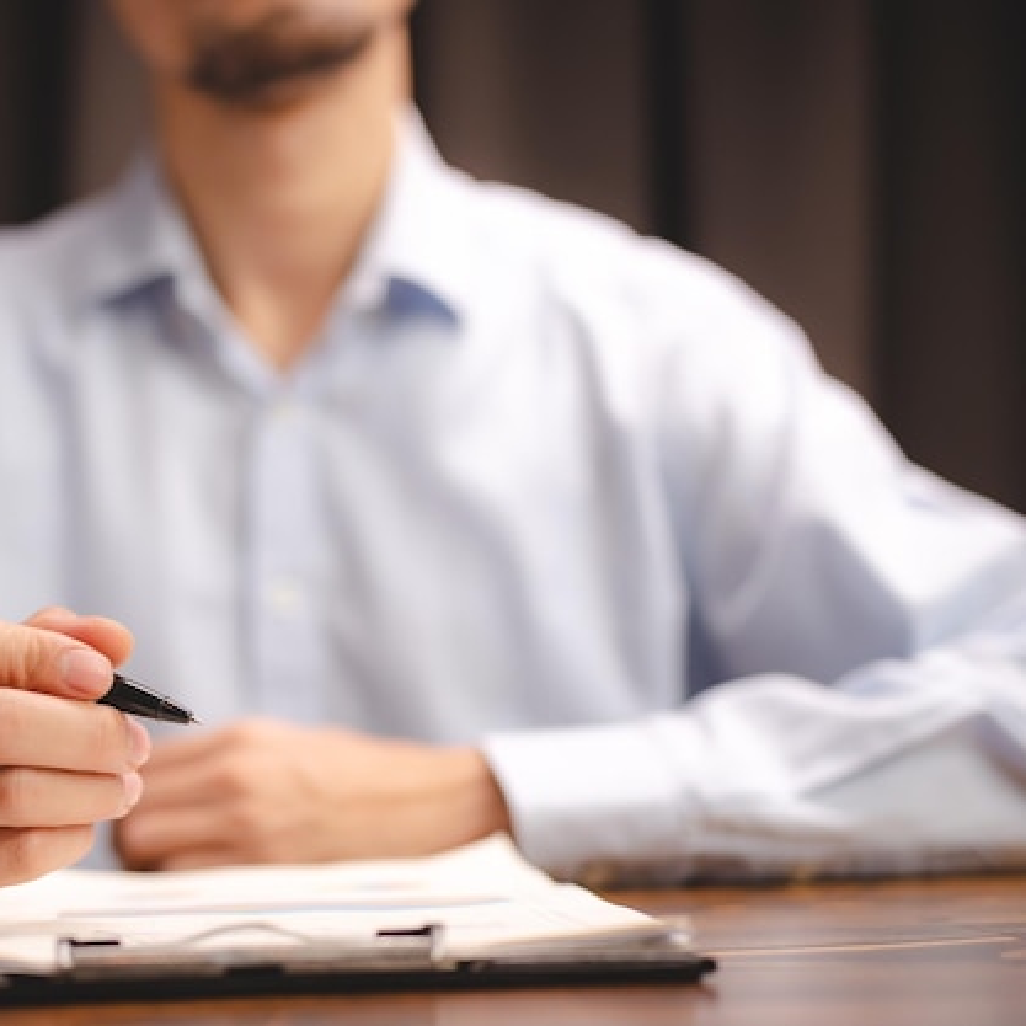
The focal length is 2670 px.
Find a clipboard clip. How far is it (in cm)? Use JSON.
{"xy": [247, 953], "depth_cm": 64.5}
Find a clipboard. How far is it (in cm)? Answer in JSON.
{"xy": [249, 933], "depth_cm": 67.2}
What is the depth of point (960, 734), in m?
0.976
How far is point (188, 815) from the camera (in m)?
0.937
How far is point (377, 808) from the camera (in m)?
0.958
